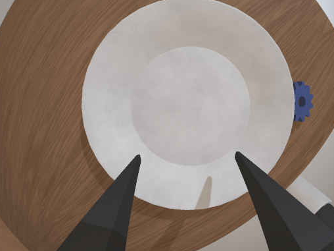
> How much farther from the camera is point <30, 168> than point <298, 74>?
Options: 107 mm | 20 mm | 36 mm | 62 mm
62 mm
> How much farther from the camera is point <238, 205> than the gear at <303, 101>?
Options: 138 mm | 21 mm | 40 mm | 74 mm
40 mm
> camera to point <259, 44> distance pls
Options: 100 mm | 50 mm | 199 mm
100 mm
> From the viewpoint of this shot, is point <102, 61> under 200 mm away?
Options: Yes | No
Yes
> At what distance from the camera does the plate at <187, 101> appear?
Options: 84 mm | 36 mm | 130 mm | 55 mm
130 mm
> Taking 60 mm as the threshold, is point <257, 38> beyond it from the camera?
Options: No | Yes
Yes
